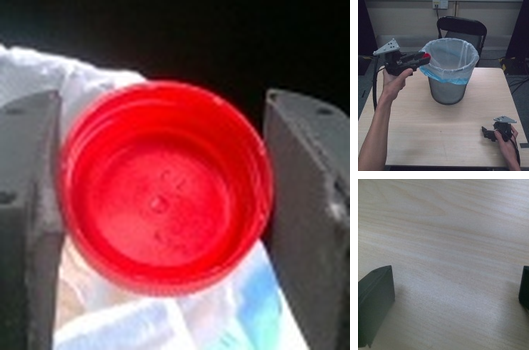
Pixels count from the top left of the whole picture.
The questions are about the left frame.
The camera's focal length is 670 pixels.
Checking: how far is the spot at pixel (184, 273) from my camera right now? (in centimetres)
9.8 centimetres

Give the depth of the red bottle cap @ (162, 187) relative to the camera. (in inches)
4.1 inches

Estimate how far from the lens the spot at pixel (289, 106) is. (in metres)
0.100 metres

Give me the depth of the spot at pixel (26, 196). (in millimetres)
75 millimetres

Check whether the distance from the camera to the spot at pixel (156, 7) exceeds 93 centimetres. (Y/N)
Y

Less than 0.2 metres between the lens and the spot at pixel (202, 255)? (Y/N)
Y

